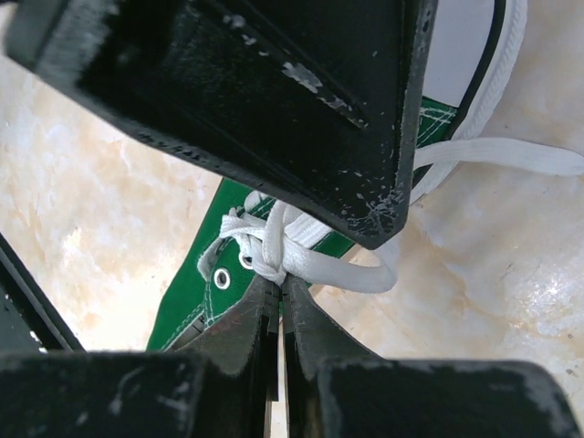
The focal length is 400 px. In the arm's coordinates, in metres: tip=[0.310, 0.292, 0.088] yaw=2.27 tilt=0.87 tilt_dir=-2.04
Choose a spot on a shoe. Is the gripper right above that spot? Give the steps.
Shoe: pixel (259, 237)
Going straight down, the gripper lands at: (338, 248)
Gap right in the picture ≈ -0.006 m
Gap up in the picture ≈ 0.014 m
Picture right, in the arm's axes = (cos(yaw), sin(yaw)) = (cos(2.27), sin(2.27)) = (-0.644, 0.765)
Picture up, in the arm's axes = (-sin(yaw), cos(yaw)) = (-0.765, -0.644)
Move = gap right × picture right + gap up × picture up = -0.006 × (-0.644, 0.765) + 0.014 × (-0.765, -0.644) = (-0.007, -0.014) m
Target = tip + move = (0.310, 0.292) + (-0.007, -0.014) = (0.303, 0.278) m
Length of the move = √((-0.007)² + (-0.014)²) = 0.016 m
Lined up (within 0.02 m)? 0.016 < 0.02, so yes
